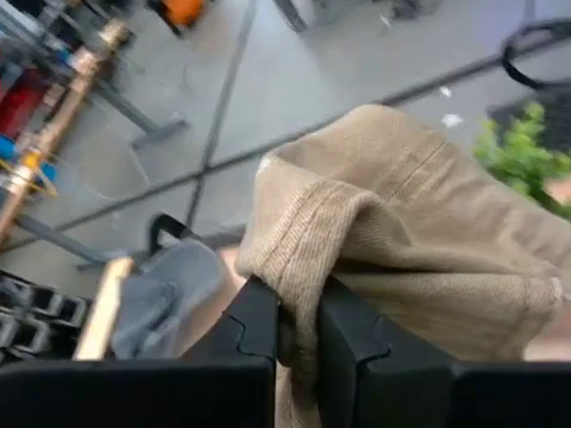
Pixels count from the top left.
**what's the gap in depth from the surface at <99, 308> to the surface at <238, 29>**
249 centimeters

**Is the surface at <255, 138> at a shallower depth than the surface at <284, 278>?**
No

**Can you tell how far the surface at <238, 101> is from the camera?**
263 centimeters

